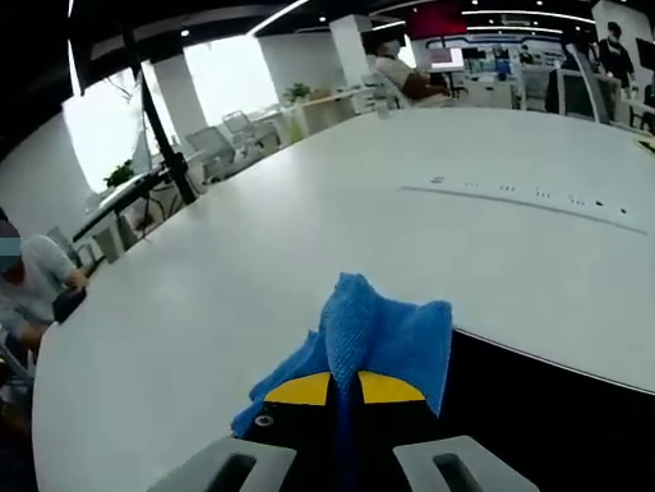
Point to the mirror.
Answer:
(570, 432)

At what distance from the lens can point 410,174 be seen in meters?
0.337

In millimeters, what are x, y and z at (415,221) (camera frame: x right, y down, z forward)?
(82, -23, 242)

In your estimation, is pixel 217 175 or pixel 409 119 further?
pixel 217 175

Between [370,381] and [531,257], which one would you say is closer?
[370,381]

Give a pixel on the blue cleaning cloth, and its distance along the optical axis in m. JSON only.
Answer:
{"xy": [376, 330], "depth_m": 0.125}

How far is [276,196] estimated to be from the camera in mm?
406

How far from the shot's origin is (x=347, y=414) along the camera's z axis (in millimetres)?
90

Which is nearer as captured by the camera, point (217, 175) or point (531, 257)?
point (531, 257)

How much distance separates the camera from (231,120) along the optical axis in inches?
133.05

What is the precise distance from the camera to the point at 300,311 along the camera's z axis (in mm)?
190

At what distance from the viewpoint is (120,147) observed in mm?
2899

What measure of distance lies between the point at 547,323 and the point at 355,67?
606.7 cm

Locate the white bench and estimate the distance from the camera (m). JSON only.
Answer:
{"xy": [289, 234], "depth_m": 0.290}

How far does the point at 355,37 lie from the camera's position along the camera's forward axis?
4363 mm

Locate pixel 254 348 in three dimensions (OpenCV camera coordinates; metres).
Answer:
(-0.050, 0.070, 0.171)

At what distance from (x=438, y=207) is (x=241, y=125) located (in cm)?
381.4

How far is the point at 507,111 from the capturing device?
57.3 centimetres

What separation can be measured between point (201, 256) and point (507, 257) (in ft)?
1.076

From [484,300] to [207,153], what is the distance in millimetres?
2933
